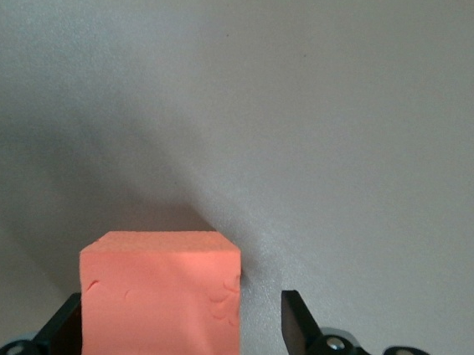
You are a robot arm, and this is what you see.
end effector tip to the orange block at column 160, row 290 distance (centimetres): 4.9
